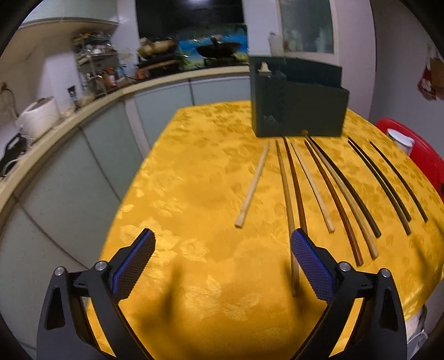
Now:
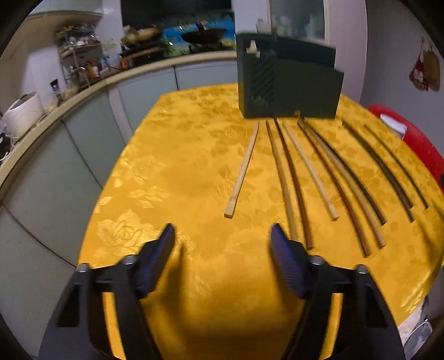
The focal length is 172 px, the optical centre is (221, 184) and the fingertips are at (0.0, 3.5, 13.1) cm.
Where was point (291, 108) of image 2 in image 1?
[299, 128]
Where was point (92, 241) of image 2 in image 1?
[115, 244]
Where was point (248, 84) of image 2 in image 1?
[260, 105]
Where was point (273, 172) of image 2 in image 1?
[279, 190]
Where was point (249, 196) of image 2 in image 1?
[257, 209]
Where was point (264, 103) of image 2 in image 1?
[274, 123]
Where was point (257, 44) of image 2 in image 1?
[268, 66]
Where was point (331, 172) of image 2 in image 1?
[332, 189]
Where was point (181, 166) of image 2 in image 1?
[198, 181]
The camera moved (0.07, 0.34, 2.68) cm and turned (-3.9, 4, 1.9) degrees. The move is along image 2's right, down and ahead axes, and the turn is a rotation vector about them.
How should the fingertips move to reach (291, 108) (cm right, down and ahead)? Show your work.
Same point in image 1: (299, 128)
Lens distortion: too large to triangulate
Estimated depth ≈ 27.9 cm
Right of the camera ≈ 13.1 cm
Down from the camera ≈ -14.1 cm
Offset = (right, down, depth) − fingertips = (13.1, -14.1, 27.9) − (0.0, 3.5, 13.1) = (13.1, -17.6, 14.8) cm
Between the fingers? no
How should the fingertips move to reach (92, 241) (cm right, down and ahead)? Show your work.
Same point in image 1: (115, 244)
Lens distortion: too large to triangulate
Estimated depth ≈ 13.8 cm
Right of the camera ≈ -13.9 cm
Down from the camera ≈ 6.3 cm
Offset = (right, down, depth) − fingertips = (-13.9, 6.3, 13.8) − (0.0, 3.5, 13.1) = (-13.9, 2.8, 0.7) cm
Between the fingers? no
